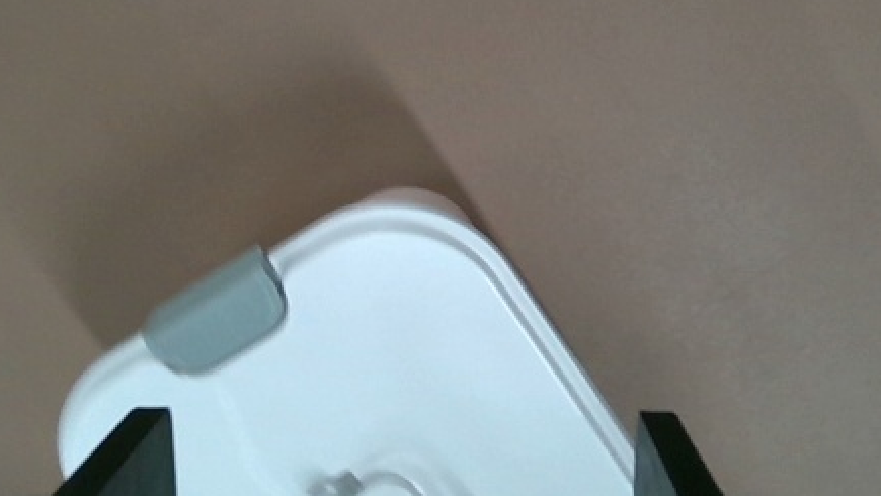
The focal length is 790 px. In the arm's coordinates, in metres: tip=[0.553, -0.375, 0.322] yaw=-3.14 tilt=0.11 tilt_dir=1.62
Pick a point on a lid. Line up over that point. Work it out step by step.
Lid: pixel (404, 460)
Where the gripper would land: (427, 221)
Error right in the picture ≈ -0.013 m
Error up in the picture ≈ -0.113 m
Picture right, in the arm's axes = (cos(yaw), sin(yaw)) = (cos(-3.14), sin(-3.14)) = (-1.000, -0.002)
Picture up, in the arm's axes = (-sin(yaw), cos(yaw)) = (0.002, -1.000)
Move = error right × picture right + error up × picture up = -0.013 × (-1.000, -0.002) + (-0.113) × (0.002, -1.000) = (0.013, 0.113) m
New position = tip + move = (0.553, -0.375) + (0.013, 0.113) = (0.566, -0.262) m
Length of the move = √(0.013² + 0.113²) = 0.114 m
Lined up before moving (within 0.02 m)? 0.114 ≥ 0.02, so no
